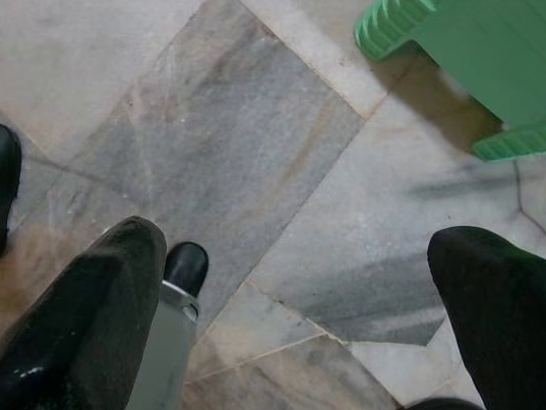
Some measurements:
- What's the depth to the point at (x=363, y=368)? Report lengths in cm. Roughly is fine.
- Approx. 68 cm
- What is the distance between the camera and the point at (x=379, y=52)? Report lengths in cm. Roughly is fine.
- Approx. 64 cm
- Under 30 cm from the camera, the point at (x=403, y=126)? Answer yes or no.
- No
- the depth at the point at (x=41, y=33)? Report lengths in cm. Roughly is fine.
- Approx. 59 cm
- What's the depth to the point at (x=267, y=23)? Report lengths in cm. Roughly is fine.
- Approx. 64 cm
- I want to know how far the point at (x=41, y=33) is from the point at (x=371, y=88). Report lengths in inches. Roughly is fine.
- Approx. 20 in
